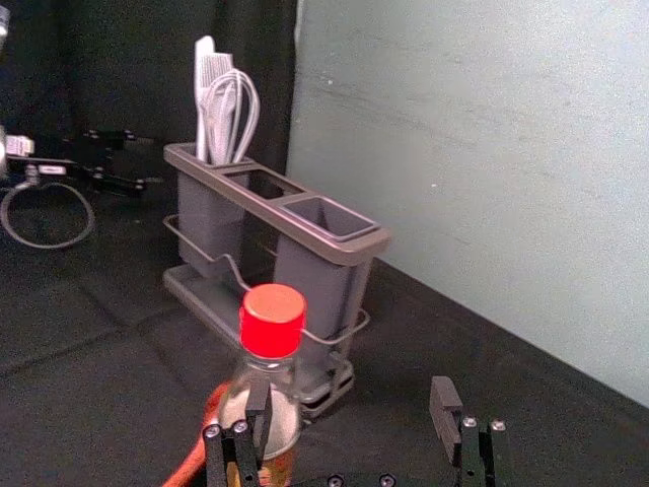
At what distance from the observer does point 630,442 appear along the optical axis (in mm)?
367

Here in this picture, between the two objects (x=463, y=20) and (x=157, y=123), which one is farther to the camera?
(x=157, y=123)

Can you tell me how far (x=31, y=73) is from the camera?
0.724 meters

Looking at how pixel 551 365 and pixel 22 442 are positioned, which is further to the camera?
pixel 551 365

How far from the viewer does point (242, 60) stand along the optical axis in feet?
2.989

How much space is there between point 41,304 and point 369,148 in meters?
0.697

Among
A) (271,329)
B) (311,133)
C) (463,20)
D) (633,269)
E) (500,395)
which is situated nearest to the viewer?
(271,329)

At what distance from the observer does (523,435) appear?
1.165 ft

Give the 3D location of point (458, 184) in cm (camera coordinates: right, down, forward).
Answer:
(26.7, -11.9, 78.9)

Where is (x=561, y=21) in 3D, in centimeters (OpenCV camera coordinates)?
(36.7, -34.4, 61.1)

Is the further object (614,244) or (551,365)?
(614,244)

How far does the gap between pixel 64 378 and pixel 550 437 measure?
42.7 centimetres

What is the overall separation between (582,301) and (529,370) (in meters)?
0.350

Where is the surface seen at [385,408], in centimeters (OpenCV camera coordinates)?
(5.6, 14.8, 35.8)

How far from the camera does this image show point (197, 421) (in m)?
0.317

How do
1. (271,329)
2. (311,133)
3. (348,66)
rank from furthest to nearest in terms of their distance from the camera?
1. (311,133)
2. (348,66)
3. (271,329)

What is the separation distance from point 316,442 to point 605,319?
604mm

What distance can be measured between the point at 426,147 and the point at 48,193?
670 millimetres

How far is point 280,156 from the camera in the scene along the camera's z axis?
1.056 metres

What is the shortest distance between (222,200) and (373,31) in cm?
63.3

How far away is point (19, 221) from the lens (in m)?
0.513

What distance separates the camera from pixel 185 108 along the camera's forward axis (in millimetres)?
915

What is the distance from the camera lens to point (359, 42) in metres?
0.851
